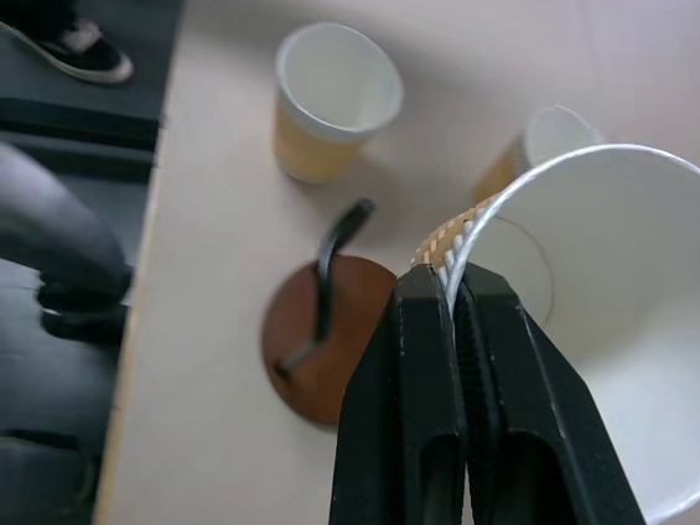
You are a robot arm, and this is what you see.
grip width for the cup near (340, 86) - 3 in
the cup near (340, 86) depth (from camera) - 12 in
